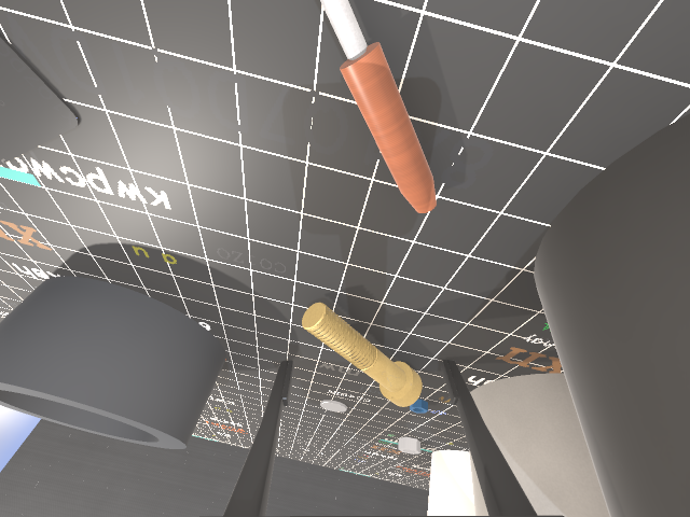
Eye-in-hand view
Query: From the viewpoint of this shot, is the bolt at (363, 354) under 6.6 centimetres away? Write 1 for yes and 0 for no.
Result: 0
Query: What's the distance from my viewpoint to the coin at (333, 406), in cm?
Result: 21.8 centimetres, roughly.
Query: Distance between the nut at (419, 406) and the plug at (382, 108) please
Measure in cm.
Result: That's roughly 17.5 centimetres.
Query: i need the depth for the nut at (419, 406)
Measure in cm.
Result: Depth: 18.1 centimetres.
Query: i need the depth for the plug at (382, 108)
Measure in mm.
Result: About 57 millimetres.
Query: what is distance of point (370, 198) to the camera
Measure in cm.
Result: 8.2 centimetres.
